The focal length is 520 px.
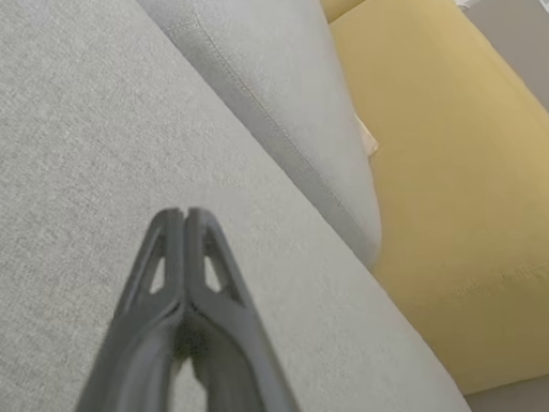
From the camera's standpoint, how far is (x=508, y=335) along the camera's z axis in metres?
0.93

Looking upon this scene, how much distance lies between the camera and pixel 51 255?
0.19 m

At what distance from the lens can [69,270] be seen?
0.20m

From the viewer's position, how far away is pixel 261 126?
0.70m

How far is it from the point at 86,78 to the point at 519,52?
64.93 inches

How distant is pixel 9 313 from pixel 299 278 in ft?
0.79

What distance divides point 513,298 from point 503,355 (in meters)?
0.15

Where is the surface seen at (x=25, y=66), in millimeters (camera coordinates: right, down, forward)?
(-113, -64, 221)

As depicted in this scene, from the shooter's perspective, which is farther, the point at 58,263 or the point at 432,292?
the point at 432,292

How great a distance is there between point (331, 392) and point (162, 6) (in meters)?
0.50

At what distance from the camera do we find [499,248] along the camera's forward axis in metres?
0.88

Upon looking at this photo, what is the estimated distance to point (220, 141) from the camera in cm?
38.4

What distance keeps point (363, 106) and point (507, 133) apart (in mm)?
370

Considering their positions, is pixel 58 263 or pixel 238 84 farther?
pixel 238 84

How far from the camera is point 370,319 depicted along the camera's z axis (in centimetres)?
49.1

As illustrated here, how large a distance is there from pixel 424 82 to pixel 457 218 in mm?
428

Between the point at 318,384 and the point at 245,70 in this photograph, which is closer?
the point at 318,384

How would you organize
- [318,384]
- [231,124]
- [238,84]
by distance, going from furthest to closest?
[238,84] > [231,124] > [318,384]

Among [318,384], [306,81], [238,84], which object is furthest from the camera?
[306,81]

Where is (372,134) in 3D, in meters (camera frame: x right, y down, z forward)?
(0.215, -0.163, 1.218)

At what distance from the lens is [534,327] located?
913 mm

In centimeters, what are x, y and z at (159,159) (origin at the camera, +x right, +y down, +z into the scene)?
(-6.4, -2.6, 28.9)

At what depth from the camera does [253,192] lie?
388 millimetres
